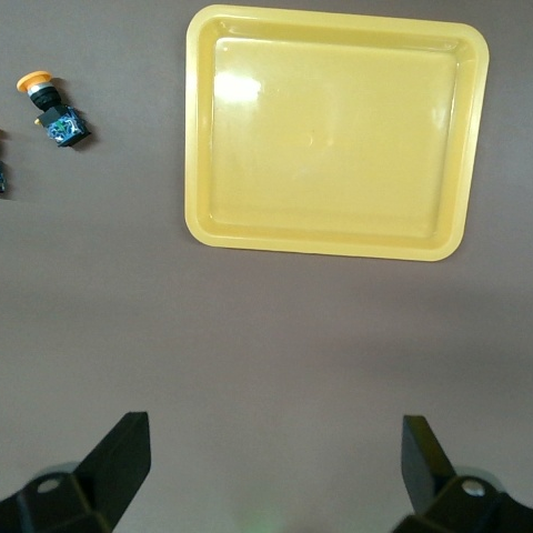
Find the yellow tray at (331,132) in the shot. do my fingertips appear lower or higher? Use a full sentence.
The fingertips are lower in the shot.
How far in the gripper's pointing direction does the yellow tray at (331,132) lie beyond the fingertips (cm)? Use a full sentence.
The yellow tray lies ahead of the gripper tips, along the gripper axis, by 37.4 centimetres.
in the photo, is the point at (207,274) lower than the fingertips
Nope.
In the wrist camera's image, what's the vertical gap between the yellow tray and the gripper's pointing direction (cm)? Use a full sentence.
In gripper coordinates, the vertical delta from the gripper's pointing axis to the yellow tray is 18.0 centimetres up.
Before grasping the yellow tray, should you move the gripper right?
Yep
